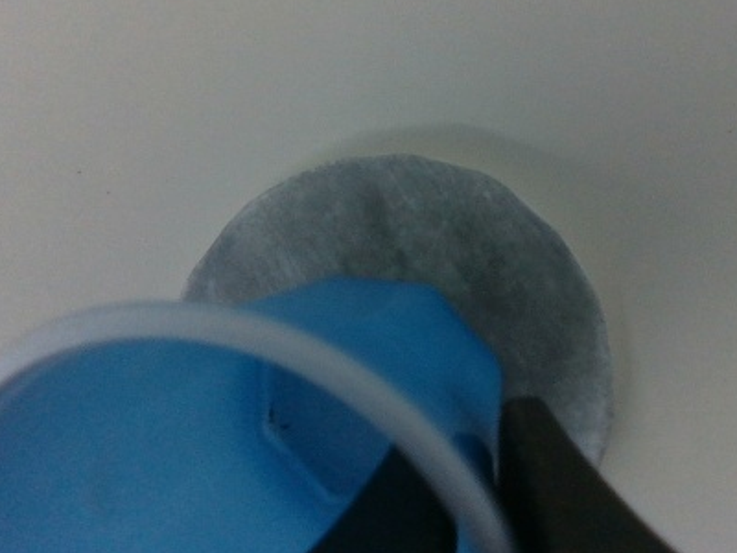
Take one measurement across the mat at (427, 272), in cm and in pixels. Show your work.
Real span ≈ 7.9 cm
Edge pixels: (250, 202), (608, 345)
Span in the image = √((608 − 250)² + (345 − 202)²) = 386 px
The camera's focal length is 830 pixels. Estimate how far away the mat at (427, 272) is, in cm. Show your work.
Distance from the camera = focal length × real span / span in the image = 830 × 7.9 / 386 = 17.0 cm
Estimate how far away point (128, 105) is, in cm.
17.9
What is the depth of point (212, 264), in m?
0.174
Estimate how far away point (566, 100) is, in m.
0.170
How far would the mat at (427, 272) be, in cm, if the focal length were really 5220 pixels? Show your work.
Distance from the camera = focal length × real span / span in the image = 5220 × 7.9 / 386 = 106.8 cm
